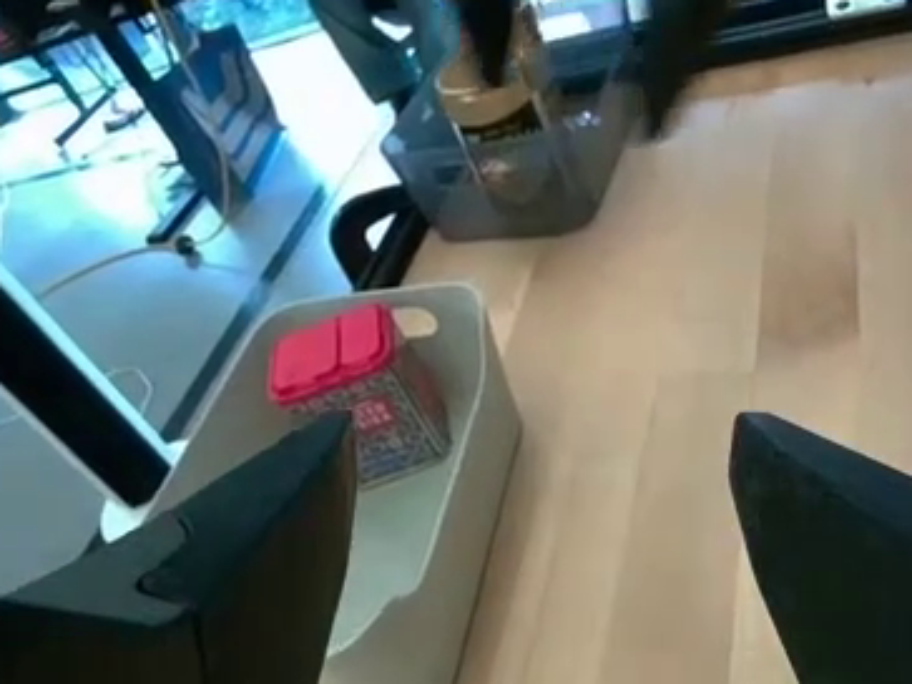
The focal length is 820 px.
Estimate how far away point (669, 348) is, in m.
0.432
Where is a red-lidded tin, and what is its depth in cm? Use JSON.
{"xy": [347, 365], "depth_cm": 38.7}
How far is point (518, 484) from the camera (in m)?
0.403
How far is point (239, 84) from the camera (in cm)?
298.9
